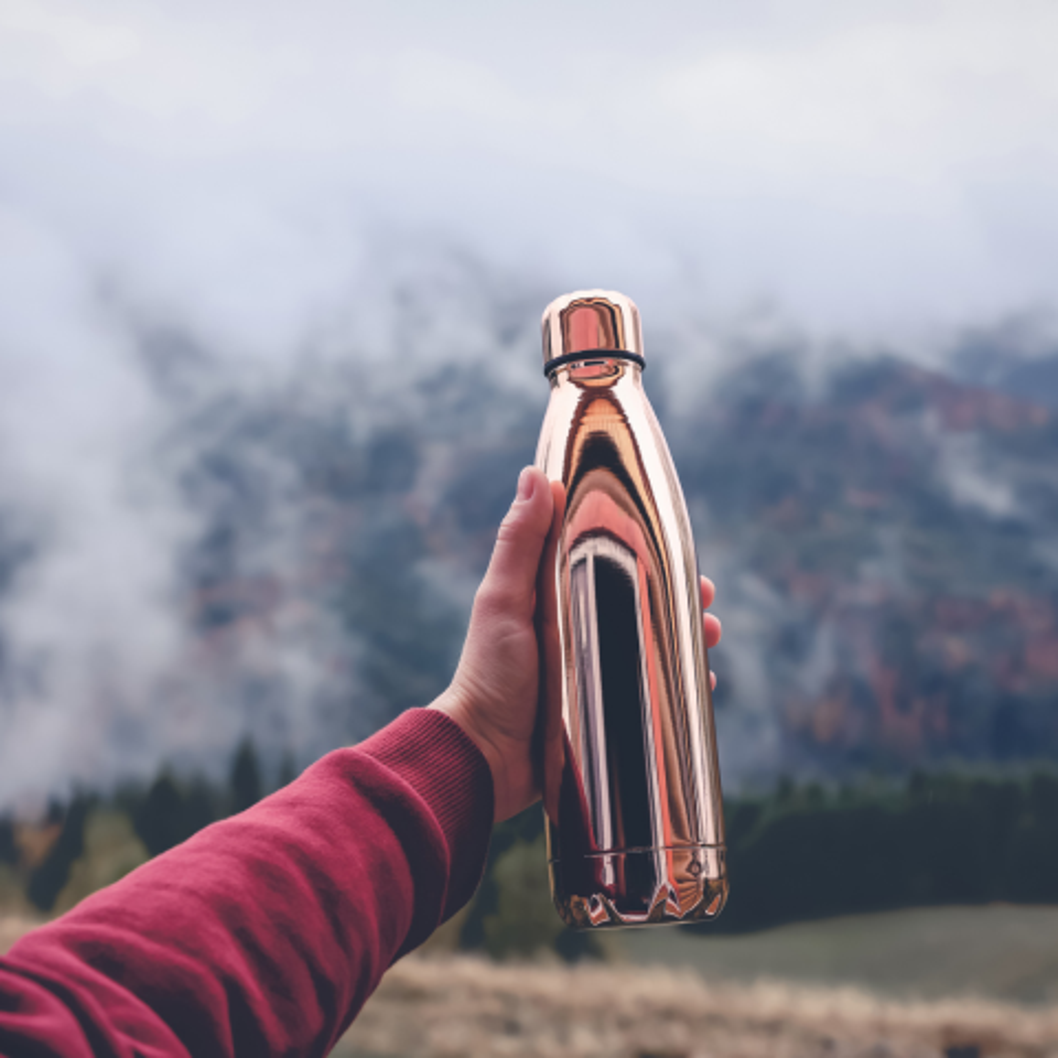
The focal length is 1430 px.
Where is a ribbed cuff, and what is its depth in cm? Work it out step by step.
Pixel: (444, 790)
Opposite edges: (411, 710), (477, 887)
Span in the image = √((477 - 411)² + (887 - 710)²) = 189 px
Actual span ≈ 8.3 cm
Depth = focal length · actual span / span in the image = 1430 · 8.3 / 189 = 62.8 cm
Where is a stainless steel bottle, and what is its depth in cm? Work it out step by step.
Pixel: (620, 644)
Opposite edges: (594, 292), (642, 922)
Span in the image = √((642 - 594)² + (922 - 292)²) = 632 px
Actual span ≈ 26.1 cm
Depth = focal length · actual span / span in the image = 1430 · 26.1 / 632 = 59.1 cm
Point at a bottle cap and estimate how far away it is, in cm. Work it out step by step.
Pixel: (591, 327)
Opposite edges: (545, 331), (640, 325)
Span in the image = √((640 - 545)² + (331 - 325)²) = 95 px
Actual span ≈ 4.1 cm
Depth = focal length · actual span / span in the image = 1430 · 4.1 / 95 = 61.7 cm
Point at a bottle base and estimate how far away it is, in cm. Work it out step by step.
Pixel: (640, 887)
Opposite edges: (552, 893), (726, 880)
Span in the image = √((726 - 552)² + (893 - 880)²) = 174 px
Actual span ≈ 6.8 cm
Depth = focal length · actual span / span in the image = 1430 · 6.8 / 174 = 55.9 cm
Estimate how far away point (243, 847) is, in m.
0.53
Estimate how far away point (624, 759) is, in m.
0.57
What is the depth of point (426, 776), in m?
0.62
